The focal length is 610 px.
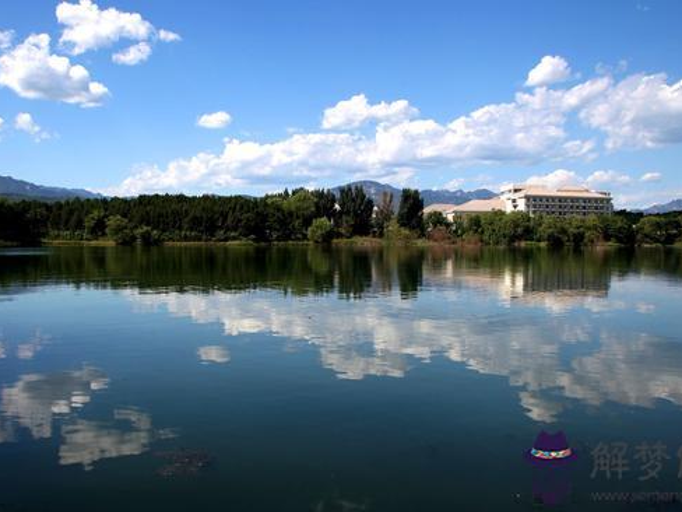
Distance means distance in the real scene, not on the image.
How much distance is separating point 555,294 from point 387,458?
35232mm

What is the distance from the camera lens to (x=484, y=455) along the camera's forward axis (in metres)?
12.8

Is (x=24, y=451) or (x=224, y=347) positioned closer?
(x=24, y=451)

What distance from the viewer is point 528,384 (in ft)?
61.0

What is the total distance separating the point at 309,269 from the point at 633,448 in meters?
55.2

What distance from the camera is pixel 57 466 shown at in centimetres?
1159

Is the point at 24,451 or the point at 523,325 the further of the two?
the point at 523,325

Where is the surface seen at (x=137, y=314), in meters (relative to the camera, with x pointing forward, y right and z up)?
(31.59, -10.76, -3.08)

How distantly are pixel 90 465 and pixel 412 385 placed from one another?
955 centimetres

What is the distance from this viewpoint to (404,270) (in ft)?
222

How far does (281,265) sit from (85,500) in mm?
64865

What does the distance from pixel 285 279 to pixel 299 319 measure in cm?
2399

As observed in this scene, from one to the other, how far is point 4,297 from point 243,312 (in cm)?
1721

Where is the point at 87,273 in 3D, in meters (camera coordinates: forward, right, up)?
(58.19, -24.82, -1.73)

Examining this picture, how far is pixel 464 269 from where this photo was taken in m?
71.0

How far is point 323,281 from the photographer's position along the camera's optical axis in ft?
170

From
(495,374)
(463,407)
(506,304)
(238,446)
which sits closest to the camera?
(238,446)

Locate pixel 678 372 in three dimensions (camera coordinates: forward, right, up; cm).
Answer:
(2083, 1120, -389)

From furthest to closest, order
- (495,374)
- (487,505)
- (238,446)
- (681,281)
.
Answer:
(681,281)
(495,374)
(238,446)
(487,505)

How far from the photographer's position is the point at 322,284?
4908 cm

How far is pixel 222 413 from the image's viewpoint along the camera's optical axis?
49.5 feet

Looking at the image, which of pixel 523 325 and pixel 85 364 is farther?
pixel 523 325

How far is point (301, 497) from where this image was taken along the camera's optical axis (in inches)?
418
